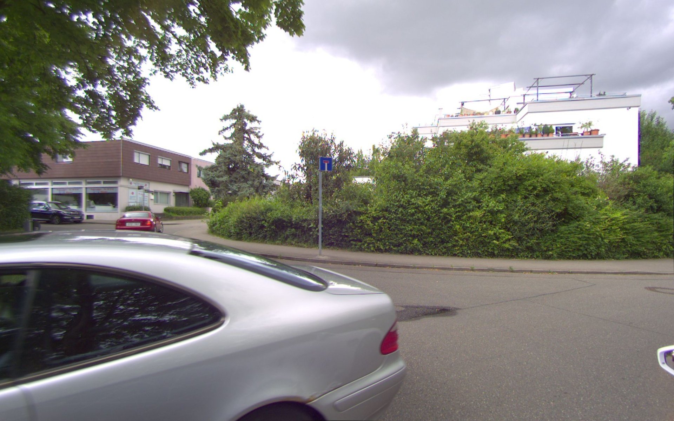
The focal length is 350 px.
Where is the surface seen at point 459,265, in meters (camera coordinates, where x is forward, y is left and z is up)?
(9.26, -3.21, -1.35)

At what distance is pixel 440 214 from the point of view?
11.3 meters

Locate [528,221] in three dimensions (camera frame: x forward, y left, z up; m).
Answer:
(10.90, -5.96, -0.27)

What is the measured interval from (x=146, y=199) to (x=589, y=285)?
36.3 m

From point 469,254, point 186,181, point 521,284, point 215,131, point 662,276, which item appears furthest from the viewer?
point 186,181

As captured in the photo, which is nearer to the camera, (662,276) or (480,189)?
(662,276)

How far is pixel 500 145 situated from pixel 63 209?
30.2 m

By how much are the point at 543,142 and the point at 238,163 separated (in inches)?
702

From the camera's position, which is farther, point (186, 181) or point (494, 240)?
point (186, 181)

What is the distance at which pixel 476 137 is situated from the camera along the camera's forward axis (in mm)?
11987

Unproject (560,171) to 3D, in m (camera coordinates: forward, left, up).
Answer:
(12.11, -7.74, 1.39)

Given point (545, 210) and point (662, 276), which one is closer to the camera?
point (662, 276)

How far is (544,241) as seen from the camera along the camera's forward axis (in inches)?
444

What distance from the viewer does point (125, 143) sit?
102 feet

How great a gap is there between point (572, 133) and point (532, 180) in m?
10.2

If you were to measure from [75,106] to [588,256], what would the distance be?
1702cm

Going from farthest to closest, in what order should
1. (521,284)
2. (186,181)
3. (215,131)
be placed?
1. (186,181)
2. (215,131)
3. (521,284)

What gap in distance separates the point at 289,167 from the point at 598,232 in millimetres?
12144

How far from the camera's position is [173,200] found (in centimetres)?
3789

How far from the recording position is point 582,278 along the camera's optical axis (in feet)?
26.4

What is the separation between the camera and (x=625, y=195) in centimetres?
1266

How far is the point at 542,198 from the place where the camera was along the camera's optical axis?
11183 millimetres

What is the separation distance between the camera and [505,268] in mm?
9096
